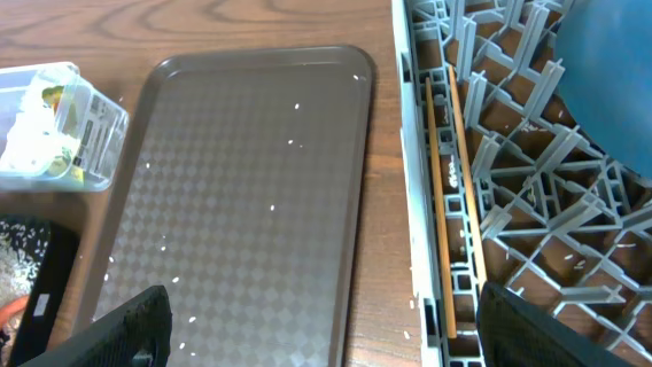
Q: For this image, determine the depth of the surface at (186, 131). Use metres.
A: 0.453 metres
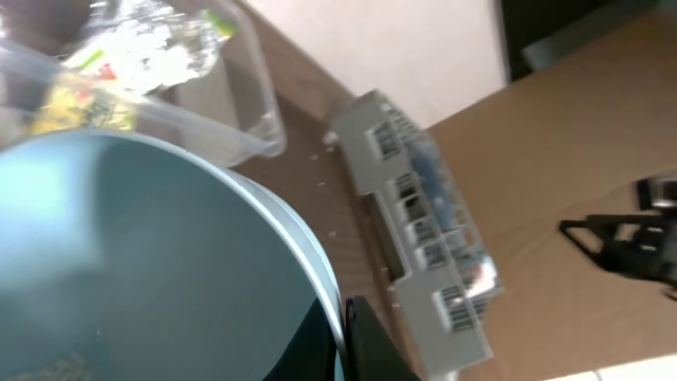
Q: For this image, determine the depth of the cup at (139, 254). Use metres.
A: 0.126 metres
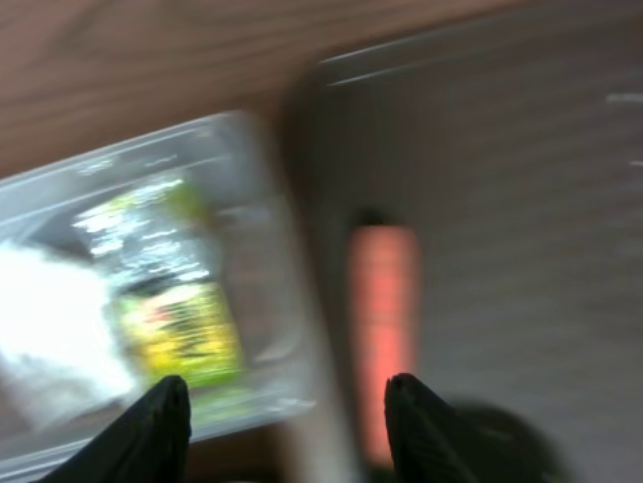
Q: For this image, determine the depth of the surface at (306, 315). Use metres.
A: 0.267 metres
